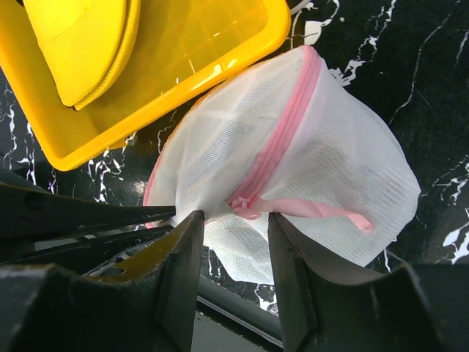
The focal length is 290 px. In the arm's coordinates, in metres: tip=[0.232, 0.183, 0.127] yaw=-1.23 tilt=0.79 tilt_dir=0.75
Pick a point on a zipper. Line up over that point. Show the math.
Zipper: at (282, 132)
Spot straight below the gripper: (233, 216)
Error right in the picture ≈ 0.026 m
Error up in the picture ≈ 0.043 m
Picture right, in the arm's axes = (cos(yaw), sin(yaw)) = (cos(-1.23), sin(-1.23)) = (0.334, -0.942)
Picture up, in the arm's axes = (-sin(yaw), cos(yaw)) = (0.942, 0.334)
Move = error right × picture right + error up × picture up = 0.026 × (0.334, -0.942) + 0.043 × (0.942, 0.334) = (0.049, -0.010) m
Target = tip + move = (0.232, 0.183) + (0.049, -0.010) = (0.281, 0.173) m
Length of the move = √(0.049² + (-0.010)²) = 0.050 m
Lined up before moving (within 0.02 m)? 0.050 ≥ 0.02, so no
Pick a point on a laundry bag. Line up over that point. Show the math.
Laundry bag: at (330, 154)
Spot straight below the gripper: (233, 216)
Error right in the picture ≈ 0.046 m
Error up in the picture ≈ 0.033 m
Picture right, in the arm's axes = (cos(yaw), sin(yaw)) = (cos(-1.23), sin(-1.23)) = (0.334, -0.942)
Picture up, in the arm's axes = (-sin(yaw), cos(yaw)) = (0.942, 0.334)
Move = error right × picture right + error up × picture up = 0.046 × (0.334, -0.942) + 0.033 × (0.942, 0.334) = (0.046, -0.032) m
Target = tip + move = (0.232, 0.183) + (0.046, -0.032) = (0.278, 0.151) m
Length of the move = √(0.046² + (-0.032)²) = 0.056 m
Lined up before moving (within 0.02 m)? 0.056 ≥ 0.02, so no
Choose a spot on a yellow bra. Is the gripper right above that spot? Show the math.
Yellow bra: at (81, 44)
Spot straight below the gripper: (233, 216)
Error right in the picture ≈ -0.168 m
Error up in the picture ≈ 0.120 m
Picture right, in the arm's axes = (cos(yaw), sin(yaw)) = (cos(-1.23), sin(-1.23)) = (0.334, -0.942)
Picture up, in the arm's axes = (-sin(yaw), cos(yaw)) = (0.942, 0.334)
Move = error right × picture right + error up × picture up = -0.168 × (0.334, -0.942) + 0.120 × (0.942, 0.334) = (0.057, 0.198) m
Target = tip + move = (0.232, 0.183) + (0.057, 0.198) = (0.289, 0.381) m
Length of the move = √(0.057² + 0.198²) = 0.206 m
Lined up (within 0.02 m)? 0.206 ≥ 0.02, so no
